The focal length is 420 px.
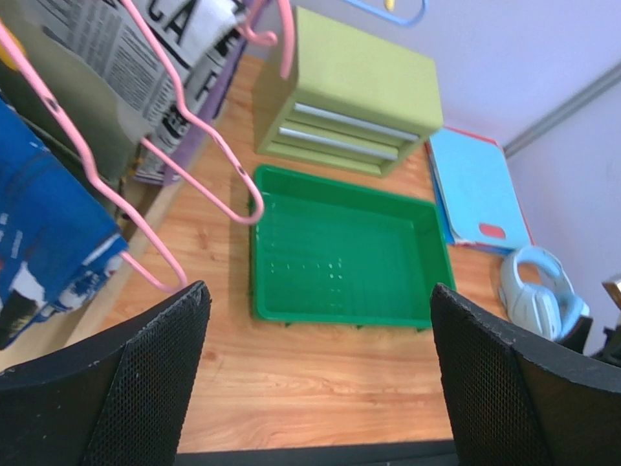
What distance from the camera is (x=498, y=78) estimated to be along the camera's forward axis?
94.0 centimetres

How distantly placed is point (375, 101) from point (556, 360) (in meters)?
0.622

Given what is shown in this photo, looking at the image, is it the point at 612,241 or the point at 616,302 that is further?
the point at 612,241

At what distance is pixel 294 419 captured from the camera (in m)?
0.578

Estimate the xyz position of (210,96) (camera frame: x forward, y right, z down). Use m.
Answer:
(0.426, -0.100, -0.138)

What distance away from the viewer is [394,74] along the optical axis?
2.278ft

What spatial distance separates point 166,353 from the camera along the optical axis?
0.108m

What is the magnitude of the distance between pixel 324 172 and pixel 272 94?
17.9 cm

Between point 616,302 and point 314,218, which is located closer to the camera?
point 616,302

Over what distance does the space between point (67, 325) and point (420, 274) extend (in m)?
0.583

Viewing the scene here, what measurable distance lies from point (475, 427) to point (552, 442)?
37 mm

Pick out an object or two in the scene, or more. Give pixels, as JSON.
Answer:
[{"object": "thin pink wire hanger", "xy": [48, 101]}]

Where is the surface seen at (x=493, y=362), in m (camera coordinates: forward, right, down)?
(0.094, 0.042, 0.029)

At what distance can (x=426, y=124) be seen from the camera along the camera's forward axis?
0.711 m

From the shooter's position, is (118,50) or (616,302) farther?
(616,302)

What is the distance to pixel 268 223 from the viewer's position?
0.693 meters

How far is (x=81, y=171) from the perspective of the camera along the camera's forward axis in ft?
0.942

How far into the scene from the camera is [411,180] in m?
0.906
